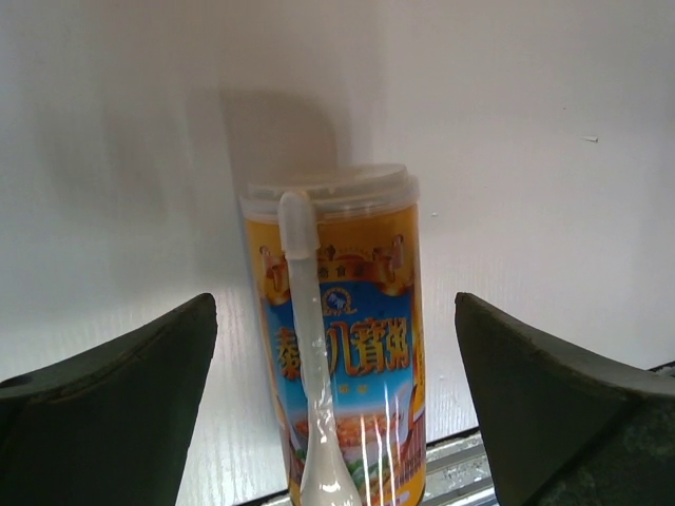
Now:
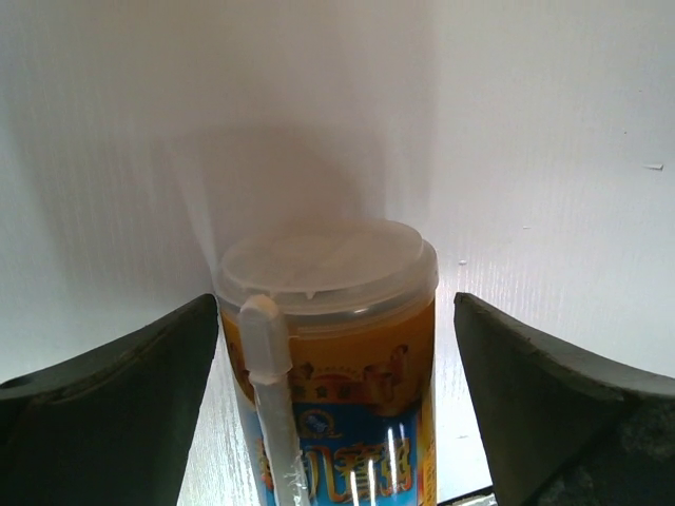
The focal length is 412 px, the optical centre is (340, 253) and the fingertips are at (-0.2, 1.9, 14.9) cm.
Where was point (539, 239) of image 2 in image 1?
[497, 200]
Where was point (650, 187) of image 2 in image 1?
[588, 157]
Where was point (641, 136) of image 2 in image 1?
[578, 112]
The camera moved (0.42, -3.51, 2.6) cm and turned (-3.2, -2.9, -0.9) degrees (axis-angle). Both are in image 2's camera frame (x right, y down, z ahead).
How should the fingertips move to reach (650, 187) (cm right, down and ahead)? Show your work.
In image 1: (588, 157)
Lens distortion: small
Without the rotation = (588, 157) rotated by (3.2, 2.9, 0.9) degrees = (623, 133)
Disparity in y = 133 - 187 = -54 px
Pixels from centre = 133 - 253 = -120 px
Depth = (focal length * move down - pixels from centre * move ahead) / disparity = (412 * (-3.51) - (-120) * 2.6) / (-54) = (-1446.12 - (-312)) / (-54) = -1134.12 / (-54) = 21.0 cm
Right of the camera: about 16.0 cm
Down from the camera: about -3.5 cm
From the fingertips = (right, down, depth) - fingertips = (16.0, -3.5, 21.0) - (-0.2, 1.9, 14.9) = (16.2, -5.4, 6.1) cm
If I closed now, would that point be between the fingertips? no
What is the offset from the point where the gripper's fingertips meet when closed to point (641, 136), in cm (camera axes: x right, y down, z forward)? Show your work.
In image 1: (578, 112)
Lens distortion: small
Without the rotation = (578, 112) rotated by (3.2, 2.9, 0.9) degrees = (615, 85)
Disparity in y = 85 - 136 = -51 px
Pixels from centre = 85 - 253 = -168 px
Depth = (focal length * move down - pixels from centre * move ahead) / disparity = (412 * (-3.51) - (-168) * 2.6) / (-51) = (-1446.12 - (-436.8)) / (-51) = -1009.32 / (-51) = 19.8 cm
Right of the camera: about 14.7 cm
Down from the camera: about -5.7 cm
From the fingertips = (right, down, depth) - fingertips = (14.7, -5.7, 19.8) - (-0.2, 1.9, 14.9) = (14.9, -7.6, 4.9) cm
If I closed now, would that point be between the fingertips? no
